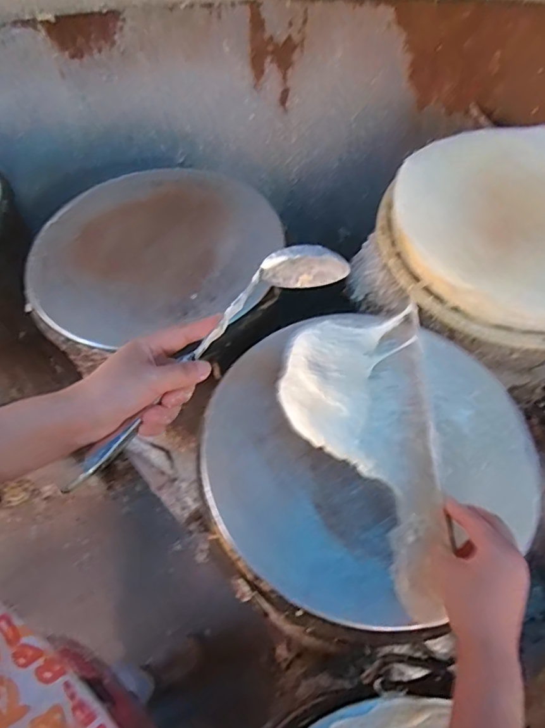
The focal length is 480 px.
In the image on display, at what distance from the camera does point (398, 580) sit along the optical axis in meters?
0.48

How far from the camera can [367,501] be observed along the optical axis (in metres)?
0.51

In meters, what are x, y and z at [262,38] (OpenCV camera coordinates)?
(-0.018, -0.597, 0.886)

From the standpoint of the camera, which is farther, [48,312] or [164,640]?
[164,640]

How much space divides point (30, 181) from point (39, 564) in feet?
3.33

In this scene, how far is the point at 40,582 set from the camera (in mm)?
1327

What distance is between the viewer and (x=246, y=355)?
0.63 m

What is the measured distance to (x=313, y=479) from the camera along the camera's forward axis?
52.5 cm

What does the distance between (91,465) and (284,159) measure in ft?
2.92

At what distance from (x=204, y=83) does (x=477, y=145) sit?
529 mm

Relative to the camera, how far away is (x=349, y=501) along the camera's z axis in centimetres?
51.4

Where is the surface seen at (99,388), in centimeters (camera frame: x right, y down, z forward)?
(-13.8, 1.9, 38.4)

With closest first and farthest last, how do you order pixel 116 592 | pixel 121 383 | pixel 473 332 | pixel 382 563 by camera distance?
pixel 121 383 → pixel 382 563 → pixel 473 332 → pixel 116 592

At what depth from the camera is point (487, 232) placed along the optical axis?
683 mm

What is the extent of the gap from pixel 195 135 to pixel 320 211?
0.33 metres

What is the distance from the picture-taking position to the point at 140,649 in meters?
1.20

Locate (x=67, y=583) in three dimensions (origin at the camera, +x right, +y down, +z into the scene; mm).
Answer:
(-563, 603, 1322)

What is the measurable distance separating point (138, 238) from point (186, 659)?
0.99 meters

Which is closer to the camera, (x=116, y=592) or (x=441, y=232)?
(x=441, y=232)

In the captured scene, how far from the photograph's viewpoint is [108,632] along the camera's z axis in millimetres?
1243

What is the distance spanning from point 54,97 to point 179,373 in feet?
2.72

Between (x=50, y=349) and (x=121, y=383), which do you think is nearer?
(x=121, y=383)

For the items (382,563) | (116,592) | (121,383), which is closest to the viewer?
(121,383)
